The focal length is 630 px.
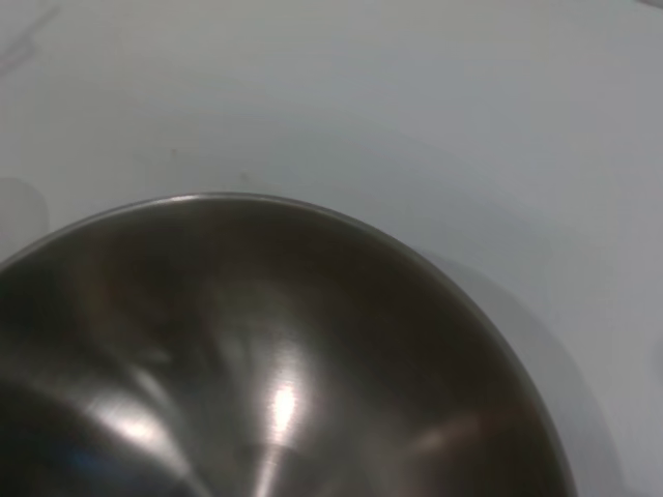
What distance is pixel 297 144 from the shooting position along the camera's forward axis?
1.053 feet

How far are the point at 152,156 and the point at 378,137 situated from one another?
0.119 meters

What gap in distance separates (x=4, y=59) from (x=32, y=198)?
10.8cm

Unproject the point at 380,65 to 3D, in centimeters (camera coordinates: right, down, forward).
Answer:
(2.2, -9.8, 33.5)

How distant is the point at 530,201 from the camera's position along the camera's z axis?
0.288m

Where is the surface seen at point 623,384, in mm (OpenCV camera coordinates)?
(112, 53, 249)

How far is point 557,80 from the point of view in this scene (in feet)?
1.034

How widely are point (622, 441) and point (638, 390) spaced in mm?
21

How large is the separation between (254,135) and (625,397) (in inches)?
8.31

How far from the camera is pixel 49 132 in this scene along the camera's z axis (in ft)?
1.143

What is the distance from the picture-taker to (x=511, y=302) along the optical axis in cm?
26.9

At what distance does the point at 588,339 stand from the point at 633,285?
0.102ft

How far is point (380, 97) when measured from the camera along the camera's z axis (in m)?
0.326

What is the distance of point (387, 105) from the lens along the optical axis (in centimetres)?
32.4

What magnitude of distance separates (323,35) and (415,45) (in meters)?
0.052

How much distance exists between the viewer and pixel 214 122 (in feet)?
1.099

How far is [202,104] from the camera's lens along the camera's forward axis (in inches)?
13.45

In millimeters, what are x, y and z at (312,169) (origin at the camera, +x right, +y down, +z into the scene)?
(-13, -40, 313)
